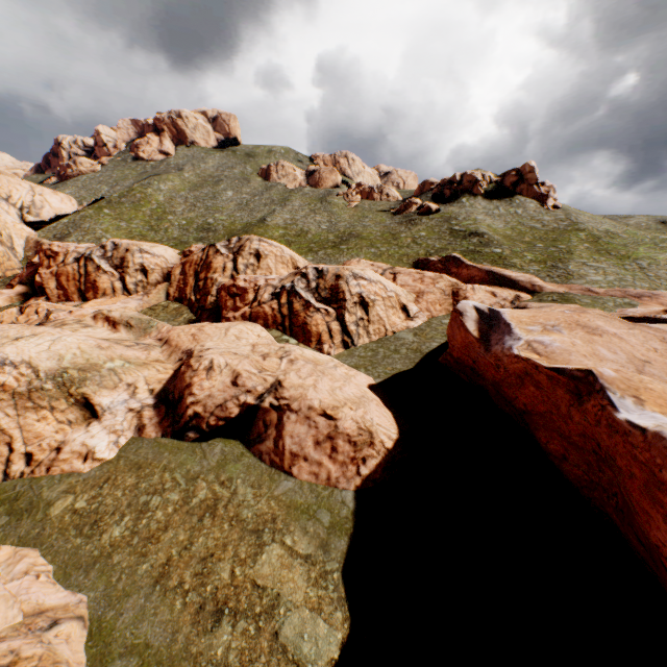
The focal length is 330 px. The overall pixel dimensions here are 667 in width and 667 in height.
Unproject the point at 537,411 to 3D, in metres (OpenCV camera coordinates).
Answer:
(9.05, 3.45, 14.82)

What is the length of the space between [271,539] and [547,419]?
12886 millimetres

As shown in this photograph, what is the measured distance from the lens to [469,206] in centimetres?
6575

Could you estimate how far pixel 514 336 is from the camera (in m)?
16.3

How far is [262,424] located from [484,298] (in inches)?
994

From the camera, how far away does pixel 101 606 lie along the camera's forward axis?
40.1ft

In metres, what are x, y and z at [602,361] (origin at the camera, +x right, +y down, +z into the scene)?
(11.45, 1.17, 14.17)

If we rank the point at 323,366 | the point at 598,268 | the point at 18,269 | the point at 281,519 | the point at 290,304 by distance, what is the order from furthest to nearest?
the point at 18,269 → the point at 598,268 → the point at 290,304 → the point at 323,366 → the point at 281,519

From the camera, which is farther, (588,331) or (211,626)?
(588,331)

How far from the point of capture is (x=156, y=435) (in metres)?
19.6

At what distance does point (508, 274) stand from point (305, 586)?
34.8m

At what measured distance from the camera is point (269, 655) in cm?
1065

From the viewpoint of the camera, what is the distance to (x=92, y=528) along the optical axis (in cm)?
1492

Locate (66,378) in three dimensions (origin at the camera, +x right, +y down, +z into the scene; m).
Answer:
(-15.72, 2.67, 19.61)

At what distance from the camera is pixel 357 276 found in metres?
30.9

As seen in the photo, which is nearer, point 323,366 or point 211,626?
point 211,626

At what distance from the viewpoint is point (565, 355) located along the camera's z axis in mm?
14305

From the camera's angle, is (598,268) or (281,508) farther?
(598,268)

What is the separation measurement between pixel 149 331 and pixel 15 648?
2567cm

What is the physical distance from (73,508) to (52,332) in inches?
453

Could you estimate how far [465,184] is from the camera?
68812 millimetres

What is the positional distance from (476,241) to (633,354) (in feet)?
135

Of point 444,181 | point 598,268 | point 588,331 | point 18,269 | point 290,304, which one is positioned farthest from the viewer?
point 444,181
